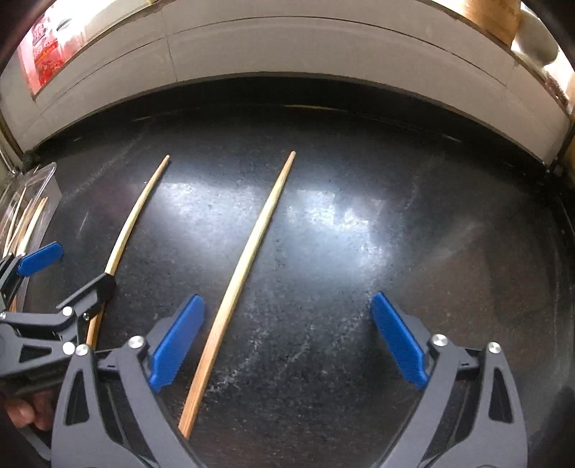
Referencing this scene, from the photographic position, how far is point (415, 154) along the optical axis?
19.0 centimetres

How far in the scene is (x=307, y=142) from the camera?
0.190 meters

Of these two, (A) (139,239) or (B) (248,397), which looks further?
(A) (139,239)

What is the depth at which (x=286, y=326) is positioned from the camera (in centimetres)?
11.1

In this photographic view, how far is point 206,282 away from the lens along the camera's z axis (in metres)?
0.123

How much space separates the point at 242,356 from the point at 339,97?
0.266 m

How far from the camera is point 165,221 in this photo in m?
0.145

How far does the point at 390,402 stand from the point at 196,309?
0.117 meters

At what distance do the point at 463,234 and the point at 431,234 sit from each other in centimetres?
3.8

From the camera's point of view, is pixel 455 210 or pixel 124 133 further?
pixel 124 133

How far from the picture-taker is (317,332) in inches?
4.29

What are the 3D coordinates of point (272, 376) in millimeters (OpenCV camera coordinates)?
(-8, 72, 97)

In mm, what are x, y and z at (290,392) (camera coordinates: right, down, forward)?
(1, 79, 92)

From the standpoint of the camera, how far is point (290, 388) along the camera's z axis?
0.093 m

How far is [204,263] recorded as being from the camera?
12.9cm

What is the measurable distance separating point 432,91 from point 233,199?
0.269 meters

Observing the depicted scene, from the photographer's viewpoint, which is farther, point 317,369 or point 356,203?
point 356,203
